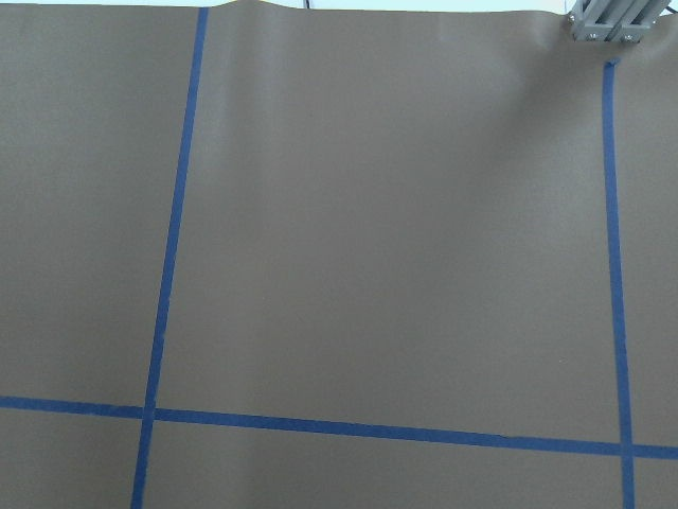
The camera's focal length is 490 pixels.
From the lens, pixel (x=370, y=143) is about 47 cm away.
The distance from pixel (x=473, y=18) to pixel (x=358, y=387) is 37 cm.
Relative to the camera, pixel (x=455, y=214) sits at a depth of 45 cm.
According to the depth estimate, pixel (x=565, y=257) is 44 cm from the camera.
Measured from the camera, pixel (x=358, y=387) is 42 cm away.
